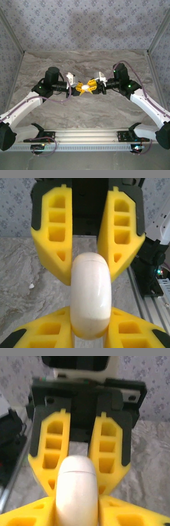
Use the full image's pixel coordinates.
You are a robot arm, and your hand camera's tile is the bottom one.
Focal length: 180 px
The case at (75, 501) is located 14 millimeters from the end effector's fingertips.
